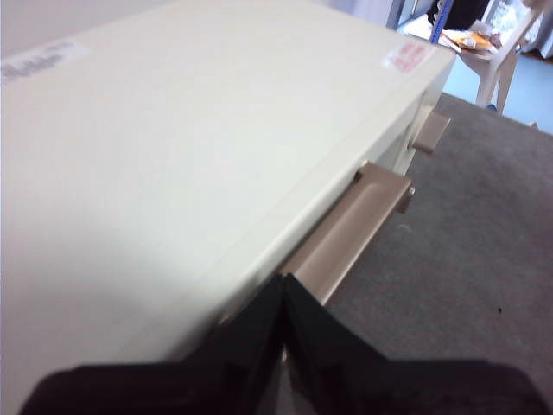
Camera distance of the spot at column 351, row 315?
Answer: 36.4 cm
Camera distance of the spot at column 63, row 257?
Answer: 14.2 cm
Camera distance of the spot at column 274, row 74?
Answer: 24.2 cm
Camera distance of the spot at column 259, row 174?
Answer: 18.0 cm
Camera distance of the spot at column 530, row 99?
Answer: 233.8 cm
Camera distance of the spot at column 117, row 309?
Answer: 13.0 cm
